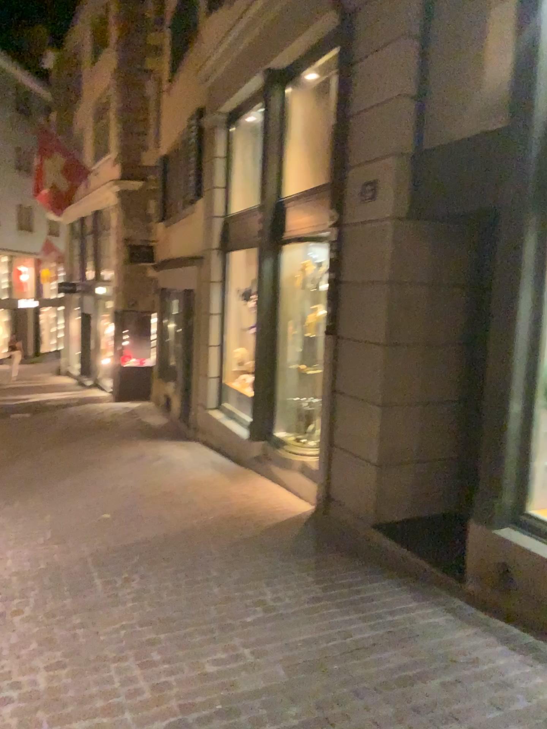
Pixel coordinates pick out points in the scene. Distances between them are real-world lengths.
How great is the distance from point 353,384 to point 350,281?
2.74ft

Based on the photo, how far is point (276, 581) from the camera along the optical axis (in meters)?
3.88

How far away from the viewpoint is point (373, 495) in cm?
483

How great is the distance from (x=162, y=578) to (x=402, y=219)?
3.05 metres

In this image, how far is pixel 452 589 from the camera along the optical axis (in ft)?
12.4

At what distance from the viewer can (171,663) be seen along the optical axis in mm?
2914

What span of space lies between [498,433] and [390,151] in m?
2.22

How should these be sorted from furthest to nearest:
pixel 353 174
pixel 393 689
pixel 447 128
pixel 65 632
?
pixel 353 174 → pixel 447 128 → pixel 65 632 → pixel 393 689

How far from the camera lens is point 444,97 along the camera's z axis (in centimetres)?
424

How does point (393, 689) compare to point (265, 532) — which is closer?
point (393, 689)

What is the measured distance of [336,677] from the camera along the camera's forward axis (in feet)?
9.18

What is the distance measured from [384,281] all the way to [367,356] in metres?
0.60

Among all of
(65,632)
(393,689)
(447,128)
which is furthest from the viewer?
(447,128)

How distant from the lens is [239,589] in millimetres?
3744

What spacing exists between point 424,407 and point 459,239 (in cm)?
137

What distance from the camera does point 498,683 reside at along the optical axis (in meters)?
2.75

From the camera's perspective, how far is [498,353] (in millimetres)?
3639

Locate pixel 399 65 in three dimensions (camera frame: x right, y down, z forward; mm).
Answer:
(925, -2129, 4434)

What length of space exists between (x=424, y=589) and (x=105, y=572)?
2.06 metres

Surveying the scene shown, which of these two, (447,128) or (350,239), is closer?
(447,128)

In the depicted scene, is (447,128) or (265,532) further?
(265,532)

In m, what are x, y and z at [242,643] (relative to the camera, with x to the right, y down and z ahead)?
(-0.15, 1.47, 3.10)

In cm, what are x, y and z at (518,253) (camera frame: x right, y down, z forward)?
(143, -60, 353)
